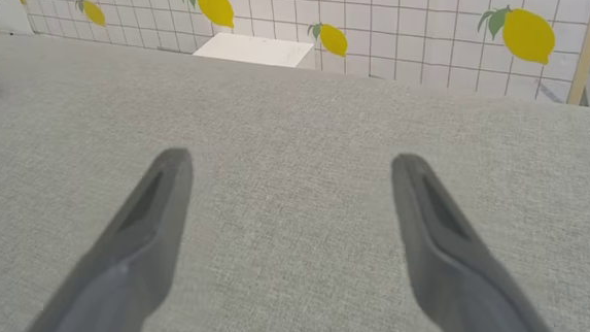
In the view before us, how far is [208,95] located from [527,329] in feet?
1.197

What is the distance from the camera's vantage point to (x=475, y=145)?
1.118 ft

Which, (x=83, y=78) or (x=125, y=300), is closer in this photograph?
(x=125, y=300)

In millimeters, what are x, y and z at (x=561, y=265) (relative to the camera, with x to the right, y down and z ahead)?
(130, 48, 256)

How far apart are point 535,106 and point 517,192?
0.120 meters

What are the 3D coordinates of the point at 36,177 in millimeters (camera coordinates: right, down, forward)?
(-170, 8, 331)

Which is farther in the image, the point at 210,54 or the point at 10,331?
the point at 210,54

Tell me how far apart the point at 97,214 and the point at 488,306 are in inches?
10.51

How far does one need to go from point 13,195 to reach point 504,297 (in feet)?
1.047

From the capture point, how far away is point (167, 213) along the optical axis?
0.091 metres

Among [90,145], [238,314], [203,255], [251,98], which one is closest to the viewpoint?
[238,314]

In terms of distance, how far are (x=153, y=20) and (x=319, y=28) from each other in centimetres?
39.1

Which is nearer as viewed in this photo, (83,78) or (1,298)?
(1,298)

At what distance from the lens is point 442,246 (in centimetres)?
8.4

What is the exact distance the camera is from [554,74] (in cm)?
84.5

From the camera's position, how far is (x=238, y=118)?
377mm

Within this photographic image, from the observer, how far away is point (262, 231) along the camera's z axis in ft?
0.926

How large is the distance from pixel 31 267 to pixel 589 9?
81.7 cm

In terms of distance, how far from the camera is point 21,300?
0.256m

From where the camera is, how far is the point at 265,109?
0.386m

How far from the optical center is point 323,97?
402 mm

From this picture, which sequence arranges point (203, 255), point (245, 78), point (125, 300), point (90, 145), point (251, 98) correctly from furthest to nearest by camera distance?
point (245, 78) > point (251, 98) > point (90, 145) > point (203, 255) > point (125, 300)

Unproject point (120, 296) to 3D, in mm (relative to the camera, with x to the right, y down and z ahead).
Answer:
(-26, 19, 76)
